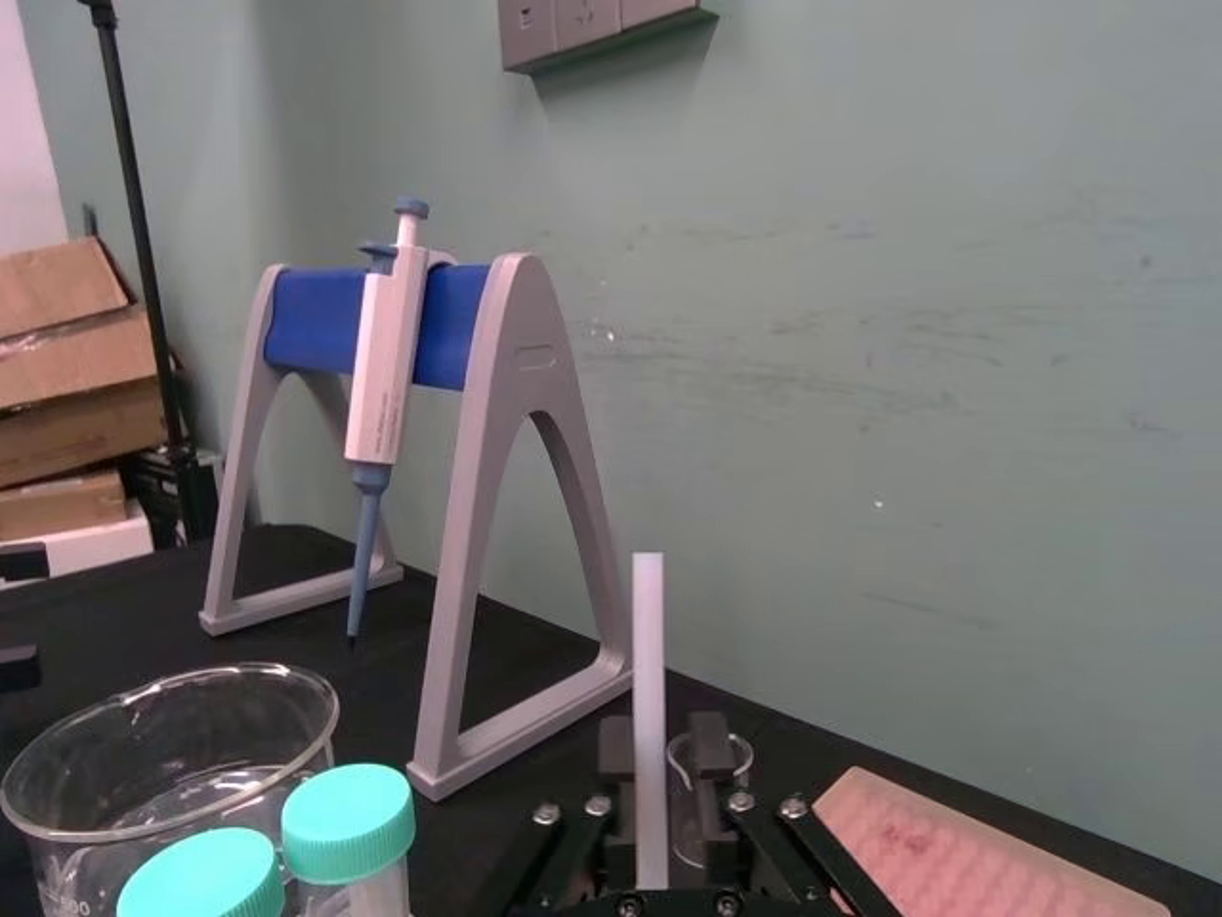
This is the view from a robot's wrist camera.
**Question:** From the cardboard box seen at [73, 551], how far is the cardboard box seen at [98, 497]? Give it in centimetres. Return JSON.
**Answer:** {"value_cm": 12.6}

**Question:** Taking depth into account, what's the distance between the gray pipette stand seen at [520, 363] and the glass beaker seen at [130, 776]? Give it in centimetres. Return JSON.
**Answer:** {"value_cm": 23.8}

